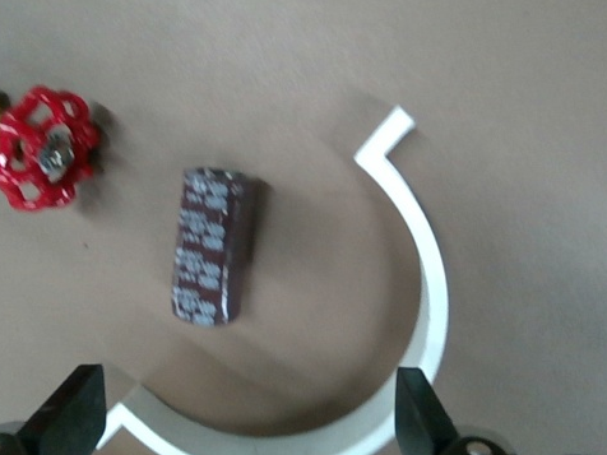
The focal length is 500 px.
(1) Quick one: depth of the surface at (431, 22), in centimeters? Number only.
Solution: 20
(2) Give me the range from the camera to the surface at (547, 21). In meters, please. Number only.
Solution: 0.19
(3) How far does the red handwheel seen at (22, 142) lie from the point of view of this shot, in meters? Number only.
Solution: 0.18
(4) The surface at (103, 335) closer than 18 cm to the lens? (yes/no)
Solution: no
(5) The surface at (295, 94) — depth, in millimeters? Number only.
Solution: 206
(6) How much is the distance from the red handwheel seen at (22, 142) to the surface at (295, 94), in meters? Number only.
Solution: 0.11
